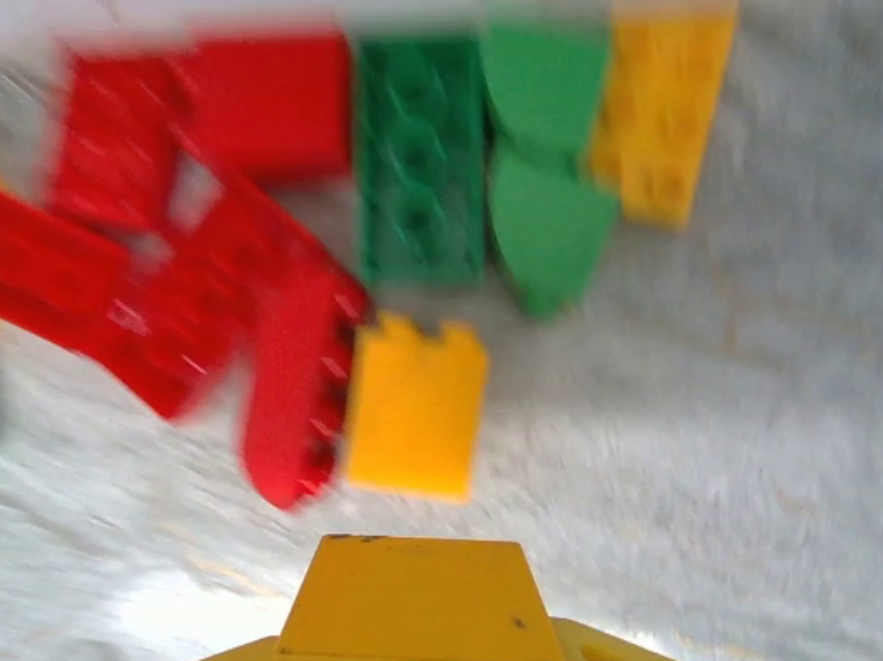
**A person stands across from the camera looking straight at it. To that person, is the green brick @ (x=421, y=84) on the right or left side of the orange-yellow studded plastic brick @ (x=650, y=138)?**
right

**A person faces the camera. To push the green brick @ (x=421, y=84) toward the orange-yellow studded plastic brick @ (x=650, y=138), which way should they slide it, their left or right?**
left

